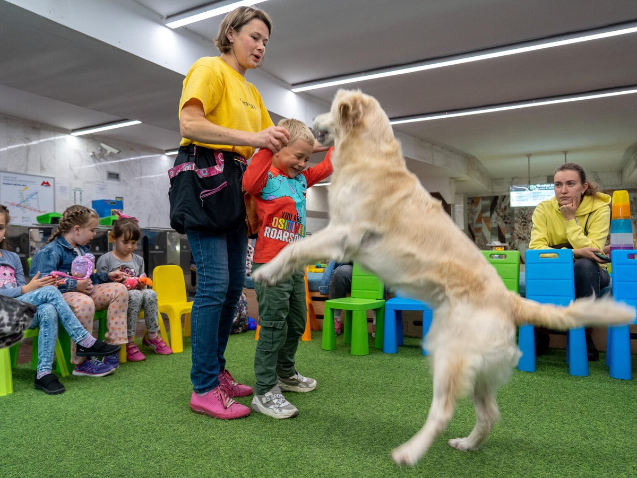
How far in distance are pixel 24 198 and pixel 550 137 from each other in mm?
11378

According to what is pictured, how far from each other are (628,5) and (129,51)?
554 centimetres

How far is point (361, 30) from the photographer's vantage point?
5.46m

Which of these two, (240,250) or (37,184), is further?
(37,184)

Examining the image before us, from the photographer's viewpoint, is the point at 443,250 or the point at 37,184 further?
the point at 37,184

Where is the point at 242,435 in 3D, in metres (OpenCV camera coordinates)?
(-0.34, 0.88, 1.97)

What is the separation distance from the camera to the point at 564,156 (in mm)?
12500

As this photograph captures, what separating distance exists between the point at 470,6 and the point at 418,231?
445 centimetres

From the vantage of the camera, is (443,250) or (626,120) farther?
(626,120)

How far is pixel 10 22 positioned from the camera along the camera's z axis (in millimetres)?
4133

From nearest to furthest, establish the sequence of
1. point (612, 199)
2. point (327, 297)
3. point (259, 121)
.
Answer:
point (259, 121)
point (612, 199)
point (327, 297)

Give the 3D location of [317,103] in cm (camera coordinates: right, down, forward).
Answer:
(-1, -247, 805)

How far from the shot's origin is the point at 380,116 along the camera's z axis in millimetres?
1752

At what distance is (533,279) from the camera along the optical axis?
131 inches

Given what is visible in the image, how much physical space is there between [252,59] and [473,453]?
2023mm

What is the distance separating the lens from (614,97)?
7.77 meters

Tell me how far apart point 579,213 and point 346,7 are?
3.25 meters

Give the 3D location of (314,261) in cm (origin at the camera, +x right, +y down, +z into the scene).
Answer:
(-1, 8, 161)

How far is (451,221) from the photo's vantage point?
1594 millimetres

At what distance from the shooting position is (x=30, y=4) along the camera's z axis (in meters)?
3.90

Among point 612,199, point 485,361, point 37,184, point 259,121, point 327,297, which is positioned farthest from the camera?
point 37,184

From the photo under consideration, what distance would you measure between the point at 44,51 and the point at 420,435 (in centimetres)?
540

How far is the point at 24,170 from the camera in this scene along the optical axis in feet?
27.4
